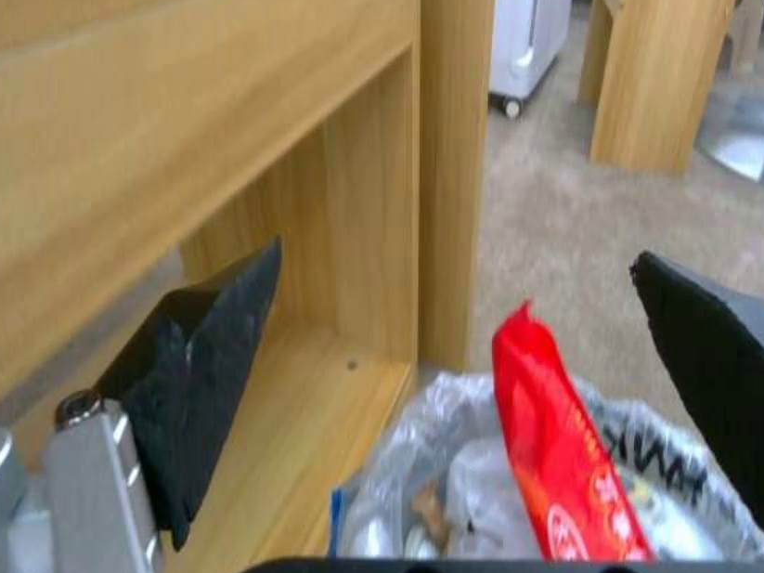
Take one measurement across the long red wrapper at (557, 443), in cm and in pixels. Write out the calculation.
Physical size ~ 5.8 cm
Edges: (510, 465), (595, 427)
Size in pixels = sqrt((595 - 510)**2 + (465 - 427)**2) = 93 px
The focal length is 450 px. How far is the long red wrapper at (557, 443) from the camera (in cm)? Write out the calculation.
Distance from the camera = focal length * physical size / size in pixels = 450 * 5.8 / 93 = 28.1 cm
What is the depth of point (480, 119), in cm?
54.2
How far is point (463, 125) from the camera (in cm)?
54.3
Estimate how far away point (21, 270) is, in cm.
17.2
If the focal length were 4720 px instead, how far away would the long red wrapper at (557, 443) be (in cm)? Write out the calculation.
Distance from the camera = focal length * physical size / size in pixels = 4720 * 5.8 / 93 = 294.4 cm
